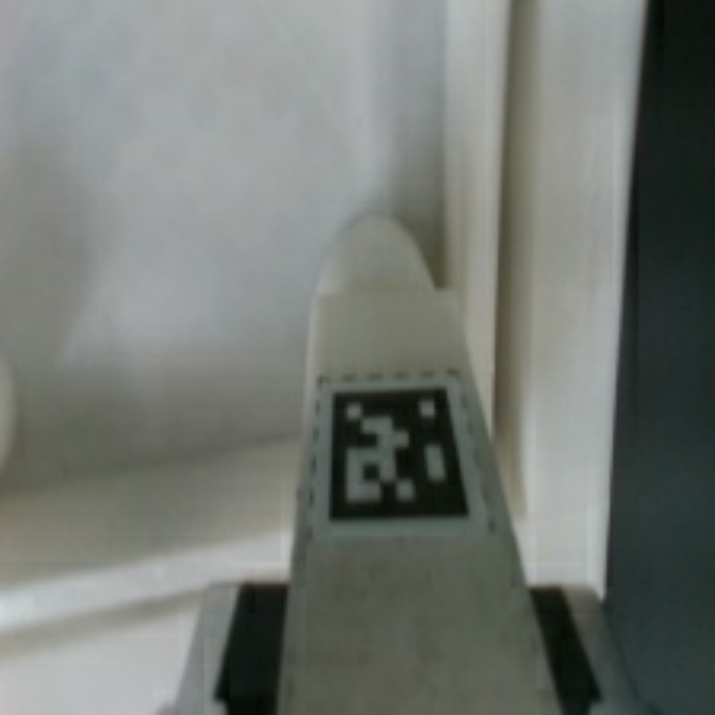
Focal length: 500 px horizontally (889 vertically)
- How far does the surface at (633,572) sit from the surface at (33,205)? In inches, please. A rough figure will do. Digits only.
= 7
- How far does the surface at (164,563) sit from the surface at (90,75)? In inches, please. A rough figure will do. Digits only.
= 3
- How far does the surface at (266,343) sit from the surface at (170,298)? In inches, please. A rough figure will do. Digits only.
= 1
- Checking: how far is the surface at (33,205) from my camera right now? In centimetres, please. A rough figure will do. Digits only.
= 13
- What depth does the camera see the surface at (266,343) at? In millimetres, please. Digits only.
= 140
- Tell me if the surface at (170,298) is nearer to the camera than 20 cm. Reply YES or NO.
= YES
